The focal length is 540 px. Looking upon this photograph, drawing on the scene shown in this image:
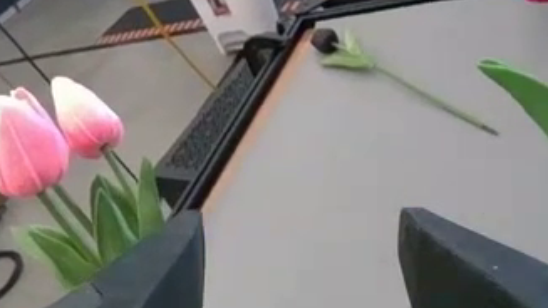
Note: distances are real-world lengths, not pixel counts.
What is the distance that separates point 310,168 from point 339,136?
5.7 centimetres

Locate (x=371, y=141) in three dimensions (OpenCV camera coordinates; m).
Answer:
(0.109, -0.014, 0.620)

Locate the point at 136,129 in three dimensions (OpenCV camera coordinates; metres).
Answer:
(-0.678, -0.120, 2.644)

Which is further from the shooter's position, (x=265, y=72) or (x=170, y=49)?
(x=170, y=49)

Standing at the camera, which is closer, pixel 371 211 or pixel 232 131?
pixel 371 211

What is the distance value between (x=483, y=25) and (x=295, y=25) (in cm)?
29.0

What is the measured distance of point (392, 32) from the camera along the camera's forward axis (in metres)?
0.77

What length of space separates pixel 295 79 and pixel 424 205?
319mm

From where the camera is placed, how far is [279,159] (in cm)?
65.6

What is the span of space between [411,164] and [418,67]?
0.572 feet

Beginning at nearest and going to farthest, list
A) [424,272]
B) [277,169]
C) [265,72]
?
[424,272] → [277,169] → [265,72]

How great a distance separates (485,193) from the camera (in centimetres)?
50.8

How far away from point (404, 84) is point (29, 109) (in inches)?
20.63

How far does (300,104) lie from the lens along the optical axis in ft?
2.38

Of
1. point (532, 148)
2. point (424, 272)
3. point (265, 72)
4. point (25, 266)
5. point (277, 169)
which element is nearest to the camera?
point (424, 272)

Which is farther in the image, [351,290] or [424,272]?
[351,290]

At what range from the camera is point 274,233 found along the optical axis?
568 mm

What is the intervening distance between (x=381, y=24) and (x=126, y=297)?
2.571 ft

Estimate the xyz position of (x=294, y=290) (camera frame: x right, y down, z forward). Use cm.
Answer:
(1.8, 12.5, 50.3)

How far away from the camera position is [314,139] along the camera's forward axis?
659 mm

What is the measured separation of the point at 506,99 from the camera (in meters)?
0.59

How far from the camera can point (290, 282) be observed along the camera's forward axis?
51.2cm

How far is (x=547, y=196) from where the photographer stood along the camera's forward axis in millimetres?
481
